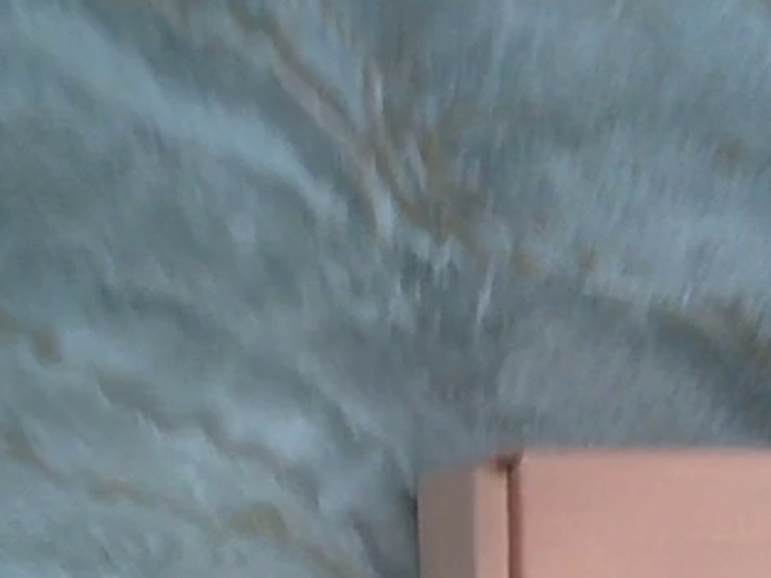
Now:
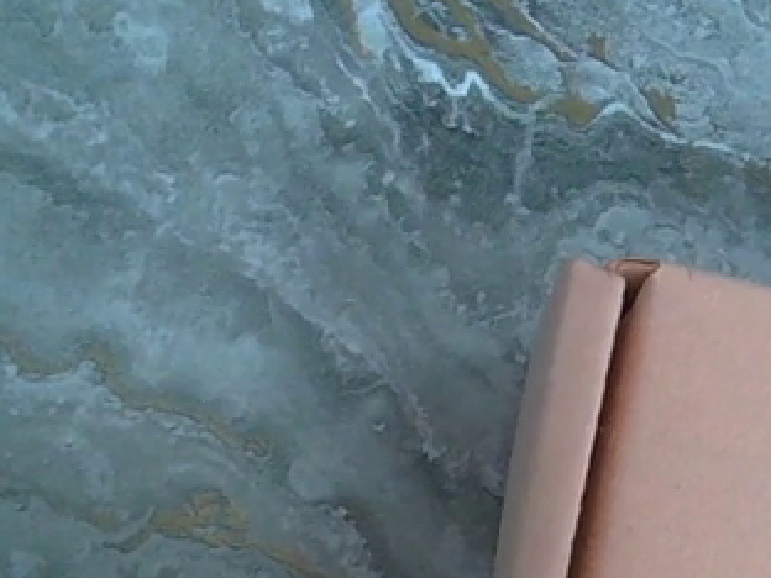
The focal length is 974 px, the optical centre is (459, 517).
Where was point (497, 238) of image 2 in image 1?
[464, 352]
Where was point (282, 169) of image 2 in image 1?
[324, 311]
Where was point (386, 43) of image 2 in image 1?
[393, 229]
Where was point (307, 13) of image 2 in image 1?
[344, 214]
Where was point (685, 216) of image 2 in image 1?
[600, 338]
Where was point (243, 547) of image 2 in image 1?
[287, 544]
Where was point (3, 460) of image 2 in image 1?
[147, 484]
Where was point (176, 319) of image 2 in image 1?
[254, 403]
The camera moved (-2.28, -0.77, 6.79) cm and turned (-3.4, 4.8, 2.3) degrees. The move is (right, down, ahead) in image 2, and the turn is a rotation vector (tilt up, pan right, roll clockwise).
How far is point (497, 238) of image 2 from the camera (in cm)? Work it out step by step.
Match in image 1: (464, 352)
Lens distortion: small
Corrected for the turn = (464, 352) rotated by (3.4, -4.8, -2.3) degrees = (374, 293)
Shift in x = 374 - 497 = -123 px
Pixels from centre = 374 - 459 = -85 px
Depth = (focal length · move right - pixels from centre · move ahead) / shift = (974 · (-2.28) - (-85) · 6.79) / (-123) = (-2220.72 - (-577.15)) / (-123) = -1643.57 / (-123) = 13.4 cm
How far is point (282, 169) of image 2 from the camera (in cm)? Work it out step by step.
Match in image 1: (324, 311)
Lens distortion: small
Corrected for the turn = (324, 311) rotated by (3.4, -4.8, -2.3) degrees = (227, 253)
Shift in y = 253 - 169 = 84 px
Pixels from centre = 253 - 517 = -264 px
Depth = (focal length · move down - pixels from centre · move ahead) / shift = (974 · (-0.77) - (-264) · 6.79) / 84 = (-749.98 - (-1792.56)) / 84 = 1042.58 / 84 = 12.4 cm
